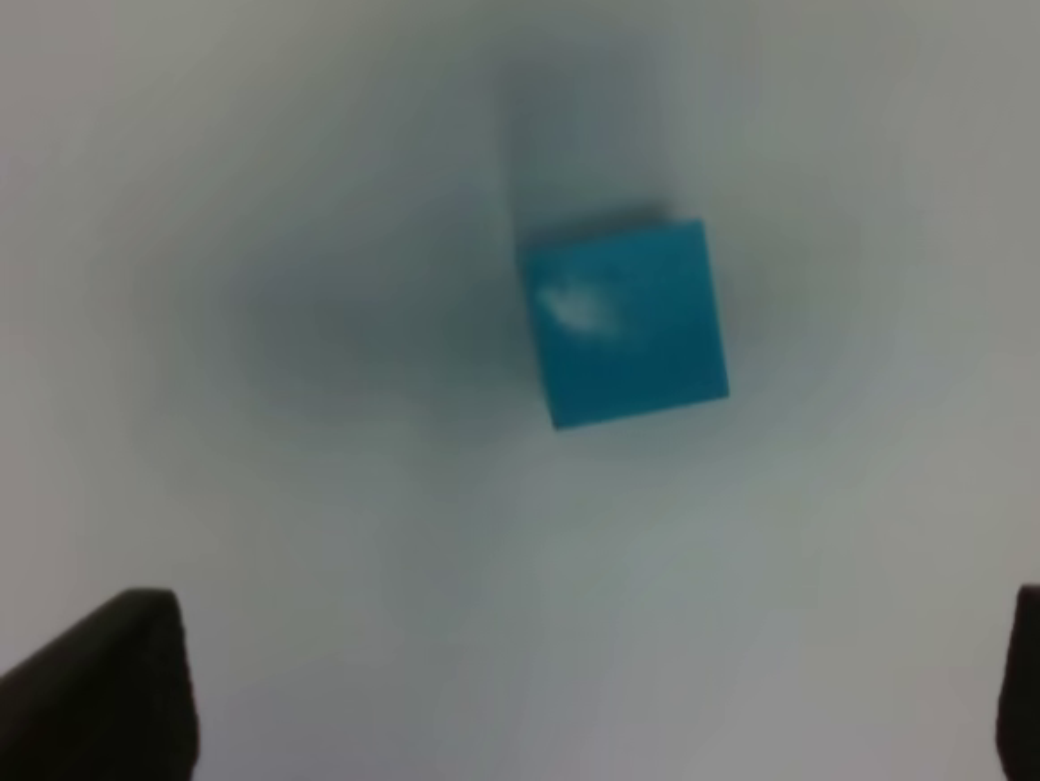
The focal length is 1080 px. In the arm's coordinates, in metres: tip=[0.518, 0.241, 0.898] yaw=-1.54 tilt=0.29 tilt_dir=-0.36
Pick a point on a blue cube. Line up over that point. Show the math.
Blue cube: pixel (627, 325)
Where the gripper would land: (529, 402)
Offset right in the image ≈ 0.021 m
Offset up in the image ≈ 0.021 m
Image right, in the arm's axes = (cos(yaw), sin(yaw)) = (cos(-1.54), sin(-1.54)) = (0.031, -1.000)
Image up, in the arm's axes = (-sin(yaw), cos(yaw)) = (1.000, 0.031)
Move = offset right * image right + offset up * image up = 0.021 * (0.031, -1.000) + 0.021 * (1.000, 0.031) = (0.022, -0.020) m
Target = tip + move = (0.518, 0.241) + (0.022, -0.020) = (0.540, 0.221) m
Distance to move = sqrt(0.022^2 + (-0.020)^2) = 0.030 m
Lined up before the move (within 0.02 m)? 0.030 >= 0.02, so no
